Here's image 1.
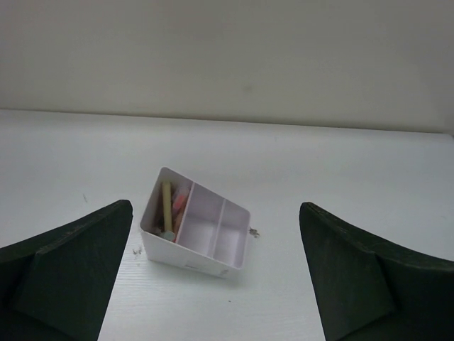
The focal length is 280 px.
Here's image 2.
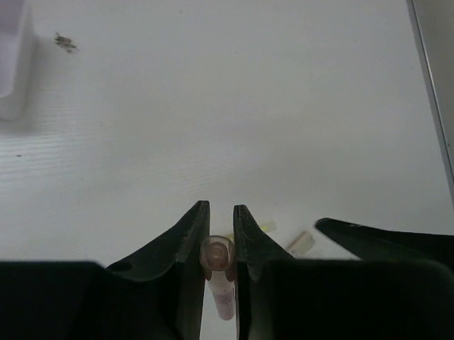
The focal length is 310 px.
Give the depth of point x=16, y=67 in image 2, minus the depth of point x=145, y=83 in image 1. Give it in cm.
-27.2cm
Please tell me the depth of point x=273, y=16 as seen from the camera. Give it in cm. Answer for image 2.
44.0cm
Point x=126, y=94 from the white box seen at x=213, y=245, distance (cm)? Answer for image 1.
32.5cm
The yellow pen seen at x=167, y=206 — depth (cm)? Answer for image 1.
39.8cm
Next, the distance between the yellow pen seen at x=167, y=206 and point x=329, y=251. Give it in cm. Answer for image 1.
31.6cm
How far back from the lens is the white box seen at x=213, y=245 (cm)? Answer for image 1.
45.0cm
